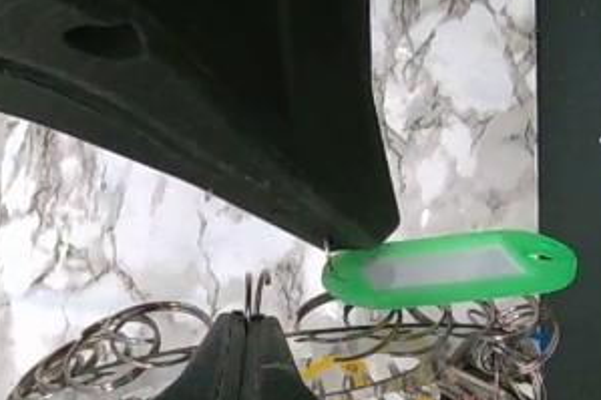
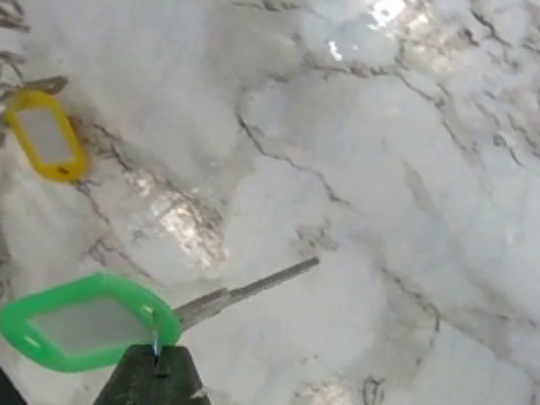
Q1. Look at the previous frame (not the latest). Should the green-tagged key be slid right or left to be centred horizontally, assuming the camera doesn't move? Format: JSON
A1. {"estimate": "left"}

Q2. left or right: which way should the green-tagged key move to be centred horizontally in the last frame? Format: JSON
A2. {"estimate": "right"}

